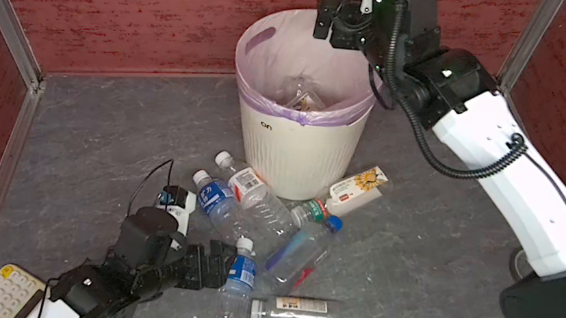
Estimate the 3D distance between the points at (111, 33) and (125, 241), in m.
0.690
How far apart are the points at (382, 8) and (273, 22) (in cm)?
40.9
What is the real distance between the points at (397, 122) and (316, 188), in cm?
30.7
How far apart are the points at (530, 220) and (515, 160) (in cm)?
7.0
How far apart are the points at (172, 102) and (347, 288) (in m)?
0.581
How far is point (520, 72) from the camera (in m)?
1.221
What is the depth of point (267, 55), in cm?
99.2
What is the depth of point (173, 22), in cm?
114.3
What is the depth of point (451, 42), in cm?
118.6
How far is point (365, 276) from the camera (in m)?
0.919
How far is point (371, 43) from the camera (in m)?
0.602
